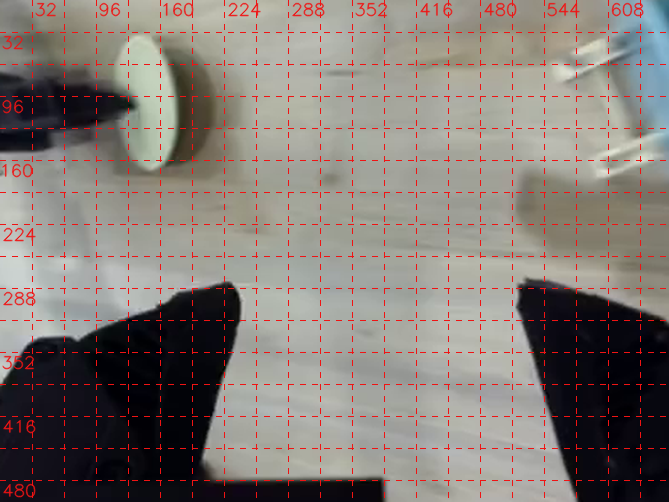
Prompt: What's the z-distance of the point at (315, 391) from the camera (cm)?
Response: About 54.9 cm.

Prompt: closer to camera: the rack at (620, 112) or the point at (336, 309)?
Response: The rack at (620, 112).

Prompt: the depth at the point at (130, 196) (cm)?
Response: About 61.1 cm.

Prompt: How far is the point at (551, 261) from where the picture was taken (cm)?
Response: About 42.8 cm.

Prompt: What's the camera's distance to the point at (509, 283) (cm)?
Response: About 44.5 cm.

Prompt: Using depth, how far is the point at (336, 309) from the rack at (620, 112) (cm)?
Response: About 26.7 cm.

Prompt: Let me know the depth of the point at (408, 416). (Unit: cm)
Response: About 50.7 cm.

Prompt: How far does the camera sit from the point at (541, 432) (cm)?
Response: About 45.4 cm.

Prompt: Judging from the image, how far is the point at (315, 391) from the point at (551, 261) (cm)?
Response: About 24.0 cm.

